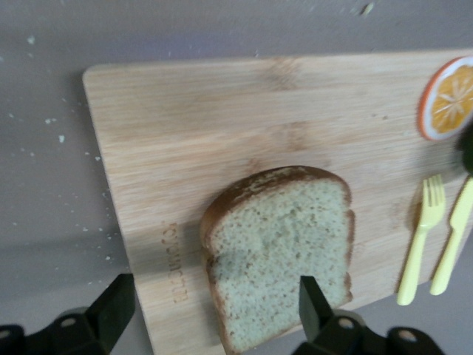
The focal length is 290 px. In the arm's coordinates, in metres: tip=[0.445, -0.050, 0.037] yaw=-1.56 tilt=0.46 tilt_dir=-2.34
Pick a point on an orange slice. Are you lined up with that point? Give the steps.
Orange slice: at (448, 98)
Spot straight below the gripper: (213, 268)
Offset right in the picture ≈ 0.176 m
Offset up in the picture ≈ 0.089 m
Picture right, in the arm's axes = (cos(yaw), sin(yaw)) = (cos(-1.56), sin(-1.56)) = (0.011, -1.000)
Picture up, in the arm's axes = (-sin(yaw), cos(yaw)) = (1.000, 0.011)
Move = offset right · picture right + offset up · picture up = 0.176 · (0.011, -1.000) + 0.089 · (1.000, 0.011) = (0.091, -0.175) m
New position = tip + move = (0.445, -0.050) + (0.091, -0.175) = (0.536, -0.225) m
Distance to move = √(0.091² + (-0.175)²) = 0.197 m
Lined up (within 0.02 m)? 0.197 ≥ 0.02, so no
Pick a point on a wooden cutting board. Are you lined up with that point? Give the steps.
Wooden cutting board: at (185, 134)
Spot straight below the gripper: (213, 268)
Offset right in the picture ≈ -0.008 m
Offset up in the picture ≈ 0.081 m
Picture right, in the arm's axes = (cos(yaw), sin(yaw)) = (cos(-1.56), sin(-1.56)) = (0.011, -1.000)
Picture up, in the arm's axes = (-sin(yaw), cos(yaw)) = (1.000, 0.011)
Move = offset right · picture right + offset up · picture up = -0.008 · (0.011, -1.000) + 0.081 · (1.000, 0.011) = (0.081, 0.009) m
New position = tip + move = (0.445, -0.050) + (0.081, 0.009) = (0.526, -0.041) m
Distance to move = √(0.081² + 0.009²) = 0.081 m
Lined up (within 0.02 m)? 0.081 ≥ 0.02, so no
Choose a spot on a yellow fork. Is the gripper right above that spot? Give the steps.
Yellow fork: at (419, 244)
Spot straight below the gripper: (213, 268)
Offset right in the picture ≈ 0.200 m
Offset up in the picture ≈ -0.045 m (measured in the arm's xy plane; from this camera angle, the point appears above the landing spot)
Picture right, in the arm's axes = (cos(yaw), sin(yaw)) = (cos(-1.56), sin(-1.56)) = (0.011, -1.000)
Picture up, in the arm's axes = (-sin(yaw), cos(yaw)) = (1.000, 0.011)
Move = offset right · picture right + offset up · picture up = 0.200 · (0.011, -1.000) + (-0.045) · (1.000, 0.011) = (-0.043, -0.200) m
New position = tip + move = (0.445, -0.050) + (-0.043, -0.200) = (0.402, -0.250) m
Distance to move = √((-0.043)² + (-0.200)²) = 0.205 m
Lined up (within 0.02 m)? 0.205 ≥ 0.02, so no
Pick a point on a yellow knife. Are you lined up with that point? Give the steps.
Yellow knife: at (454, 236)
Spot straight below the gripper: (213, 268)
Offset right in the picture ≈ 0.250 m
Offset up in the picture ≈ -0.051 m (measured in the arm's xy plane; from this camera angle, the point appears above the landing spot)
Picture right, in the arm's axes = (cos(yaw), sin(yaw)) = (cos(-1.56), sin(-1.56)) = (0.011, -1.000)
Picture up, in the arm's axes = (-sin(yaw), cos(yaw)) = (1.000, 0.011)
Move = offset right · picture right + offset up · picture up = 0.250 · (0.011, -1.000) + (-0.051) · (1.000, 0.011) = (-0.048, -0.251) m
New position = tip + move = (0.445, -0.050) + (-0.048, -0.251) = (0.397, -0.301) m
Distance to move = √((-0.048)² + (-0.251)²) = 0.256 m
Lined up (within 0.02 m)? 0.256 ≥ 0.02, so no
